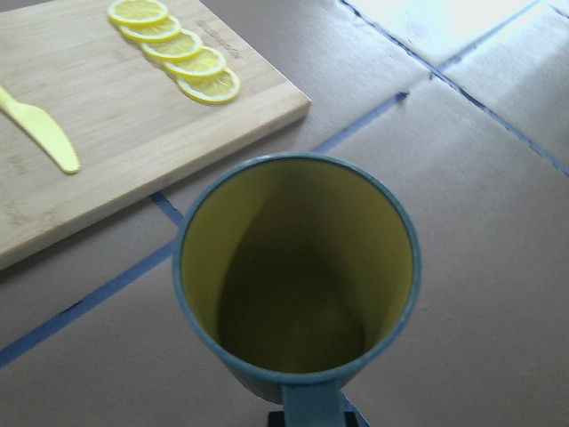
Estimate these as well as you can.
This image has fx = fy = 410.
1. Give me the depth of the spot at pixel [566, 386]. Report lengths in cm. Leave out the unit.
32.5
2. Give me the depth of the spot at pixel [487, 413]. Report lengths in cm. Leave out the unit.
29.8
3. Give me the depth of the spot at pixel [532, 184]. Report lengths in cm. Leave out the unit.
45.5
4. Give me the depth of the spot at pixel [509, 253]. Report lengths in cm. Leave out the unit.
38.9
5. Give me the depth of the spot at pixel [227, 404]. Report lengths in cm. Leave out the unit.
26.2
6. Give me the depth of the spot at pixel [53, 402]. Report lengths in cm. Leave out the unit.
24.0
